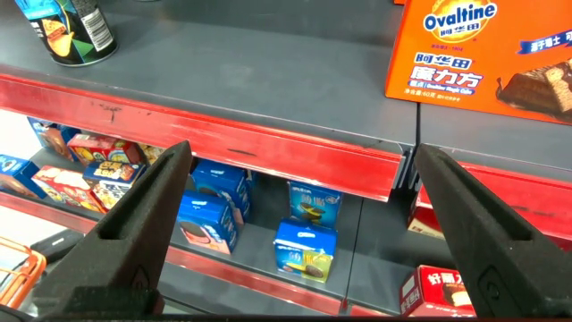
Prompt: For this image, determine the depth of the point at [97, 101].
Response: 272 mm

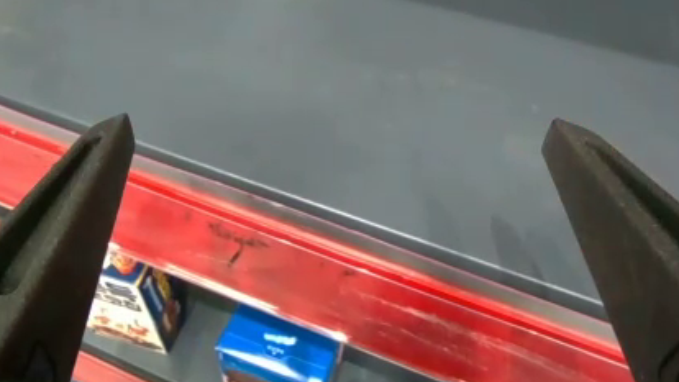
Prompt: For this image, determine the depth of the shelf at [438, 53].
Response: 238 mm

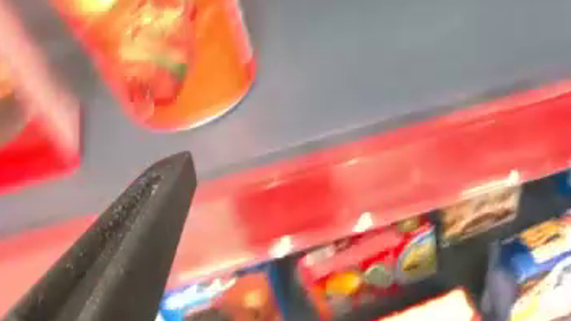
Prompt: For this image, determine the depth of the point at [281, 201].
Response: 234 mm

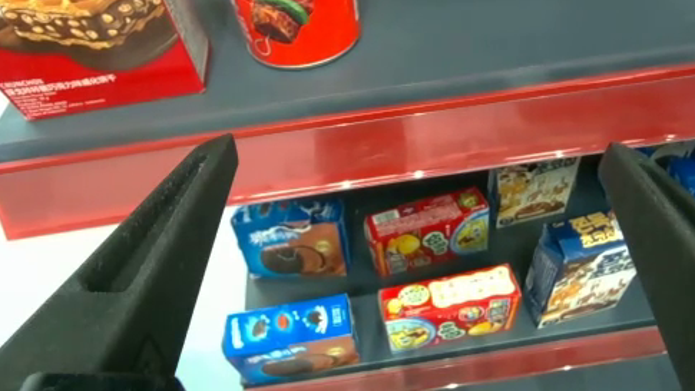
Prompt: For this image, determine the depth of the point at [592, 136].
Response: 235 mm

